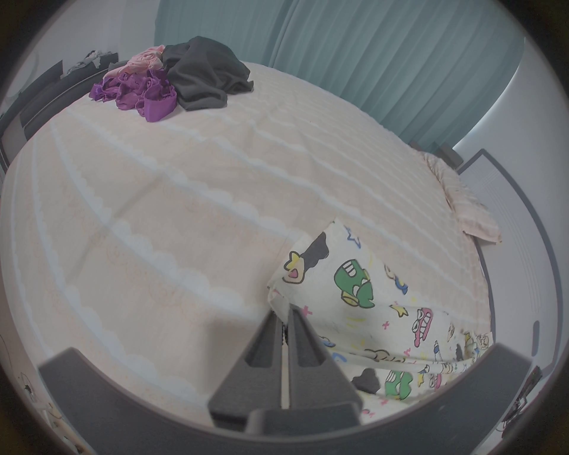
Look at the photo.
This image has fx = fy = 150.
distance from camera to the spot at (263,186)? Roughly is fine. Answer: 17 centimeters
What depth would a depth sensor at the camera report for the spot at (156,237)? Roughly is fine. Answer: 10 centimeters
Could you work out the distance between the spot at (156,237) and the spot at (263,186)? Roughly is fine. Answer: 12 centimeters
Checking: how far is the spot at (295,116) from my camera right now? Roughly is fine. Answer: 31 centimeters
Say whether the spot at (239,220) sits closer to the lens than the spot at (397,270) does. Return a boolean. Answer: true
